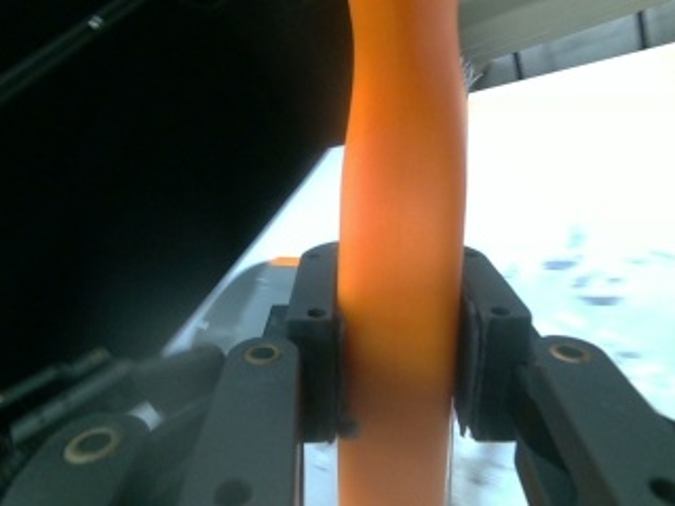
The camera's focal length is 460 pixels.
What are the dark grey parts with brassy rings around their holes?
They are parts of the gripper that is doing the holding.
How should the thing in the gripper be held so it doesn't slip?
Keep the jaws closed squarely on both sides with a firm, even grip, since its surface looks smooth.
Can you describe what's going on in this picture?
A dark two-jawed gripper is holding a smooth, orange, elongated object upright in the middle of the view. Behind it is a very bright white surface with some blurry bluish-grey marks on the right. A large black area fills the upper left.
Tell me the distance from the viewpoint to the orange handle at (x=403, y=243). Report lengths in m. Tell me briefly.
Roughly 0.080m from the viewpoint.
